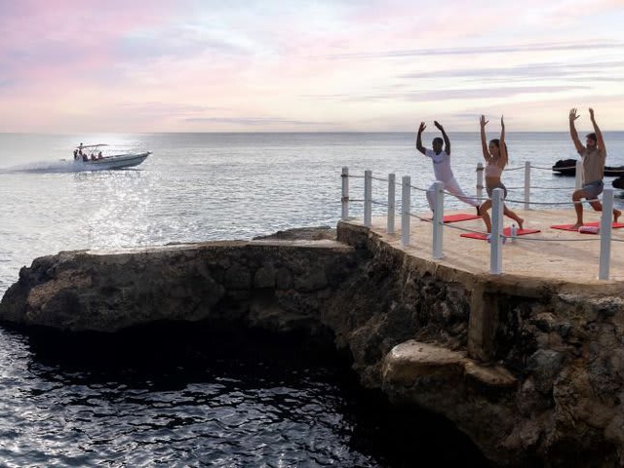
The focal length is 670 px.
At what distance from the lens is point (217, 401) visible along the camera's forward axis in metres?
11.6

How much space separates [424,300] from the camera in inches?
439

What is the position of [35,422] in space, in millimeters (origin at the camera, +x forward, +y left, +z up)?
(10891, 4444, -3034)

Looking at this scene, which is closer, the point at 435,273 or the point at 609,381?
the point at 609,381

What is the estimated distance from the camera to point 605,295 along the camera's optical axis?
8.68 metres

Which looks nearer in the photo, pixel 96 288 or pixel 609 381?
pixel 609 381

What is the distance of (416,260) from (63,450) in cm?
633

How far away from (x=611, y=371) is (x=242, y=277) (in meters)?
8.59

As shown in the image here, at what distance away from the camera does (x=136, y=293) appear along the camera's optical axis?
14.6 m

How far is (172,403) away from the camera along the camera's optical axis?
38.0ft

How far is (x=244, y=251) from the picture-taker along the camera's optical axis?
15.1 metres

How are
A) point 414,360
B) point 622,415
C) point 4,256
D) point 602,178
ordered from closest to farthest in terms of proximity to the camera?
point 622,415 → point 414,360 → point 602,178 → point 4,256

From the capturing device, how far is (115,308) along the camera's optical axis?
14.6m

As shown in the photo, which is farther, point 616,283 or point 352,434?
point 352,434

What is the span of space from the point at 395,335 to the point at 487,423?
104 inches

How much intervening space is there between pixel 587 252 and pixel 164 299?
865 cm

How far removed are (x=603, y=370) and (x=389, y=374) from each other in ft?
9.87

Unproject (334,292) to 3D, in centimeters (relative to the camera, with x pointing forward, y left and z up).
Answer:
(1449, -49, -127)

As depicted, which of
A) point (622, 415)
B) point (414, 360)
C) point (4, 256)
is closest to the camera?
point (622, 415)

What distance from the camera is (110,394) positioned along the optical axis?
39.3 feet

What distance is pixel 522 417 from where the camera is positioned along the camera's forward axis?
9.12 metres

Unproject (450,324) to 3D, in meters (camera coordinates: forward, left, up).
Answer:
(10.46, -2.16, -1.40)

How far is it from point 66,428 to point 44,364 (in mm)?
3195
